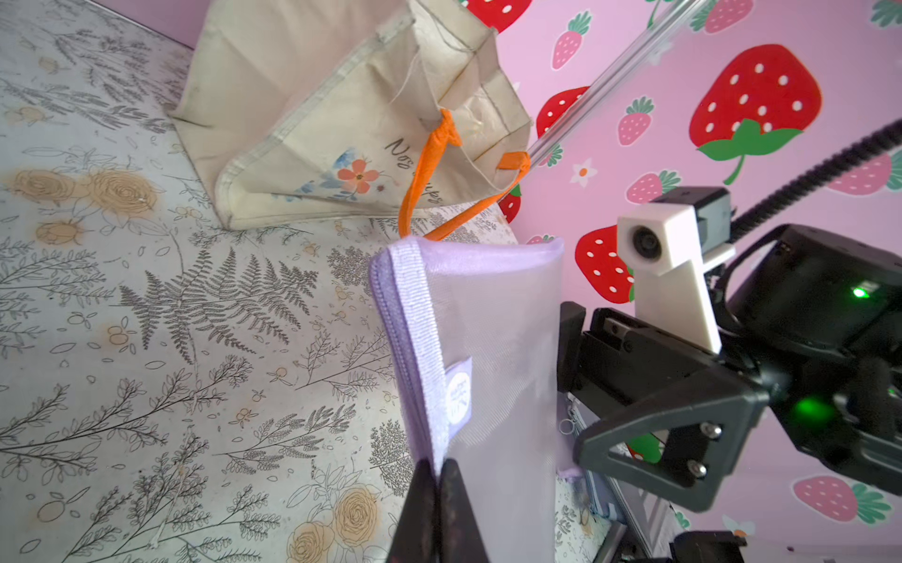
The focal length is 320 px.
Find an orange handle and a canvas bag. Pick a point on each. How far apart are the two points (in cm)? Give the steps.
Orange handle: at (515, 161), depth ≈ 37.4 cm
Canvas bag: at (321, 87), depth ≈ 23.4 cm
Gap across the image ≈ 17.7 cm
Depth gap = 37.4 − 23.4 = 14.0 cm
Total distance = √(gap across the image² + depth gap²) = √(17.7² + 14.0²) = 22.6 cm
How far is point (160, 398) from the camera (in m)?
0.215
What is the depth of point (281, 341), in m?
0.287
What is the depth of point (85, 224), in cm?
23.5
